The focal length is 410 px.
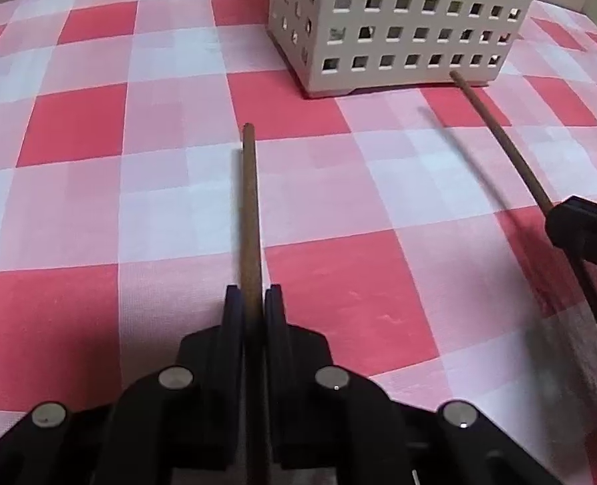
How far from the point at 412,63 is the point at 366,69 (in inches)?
1.24

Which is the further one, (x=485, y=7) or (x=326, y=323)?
(x=485, y=7)

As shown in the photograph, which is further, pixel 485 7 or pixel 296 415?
pixel 485 7

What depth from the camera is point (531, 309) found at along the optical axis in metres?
0.16

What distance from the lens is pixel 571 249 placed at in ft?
0.48

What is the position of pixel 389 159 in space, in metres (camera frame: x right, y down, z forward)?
(0.045, -0.040, 0.195)

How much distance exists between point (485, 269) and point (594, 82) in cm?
28.5

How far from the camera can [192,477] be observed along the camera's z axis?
112 mm

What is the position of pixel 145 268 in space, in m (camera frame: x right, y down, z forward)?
(-0.057, 0.011, 0.148)

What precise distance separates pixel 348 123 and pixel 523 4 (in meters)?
0.14

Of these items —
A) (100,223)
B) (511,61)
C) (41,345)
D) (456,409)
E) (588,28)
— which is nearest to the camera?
(456,409)

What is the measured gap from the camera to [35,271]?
13.9cm

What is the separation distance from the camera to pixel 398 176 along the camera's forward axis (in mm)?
190

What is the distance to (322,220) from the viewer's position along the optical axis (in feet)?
0.56

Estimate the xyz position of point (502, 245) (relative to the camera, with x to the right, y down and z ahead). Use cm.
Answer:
(9.5, 0.4, 17.6)

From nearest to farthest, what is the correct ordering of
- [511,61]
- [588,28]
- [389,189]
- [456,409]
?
[456,409]
[389,189]
[511,61]
[588,28]

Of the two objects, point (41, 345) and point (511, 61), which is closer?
point (41, 345)

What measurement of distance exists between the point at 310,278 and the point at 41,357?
0.10 meters

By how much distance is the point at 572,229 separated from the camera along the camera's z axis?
0.14 metres

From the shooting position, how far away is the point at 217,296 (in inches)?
5.79

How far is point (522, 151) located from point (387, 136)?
0.293 ft

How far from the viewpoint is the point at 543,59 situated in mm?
294

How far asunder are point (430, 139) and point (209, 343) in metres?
0.17
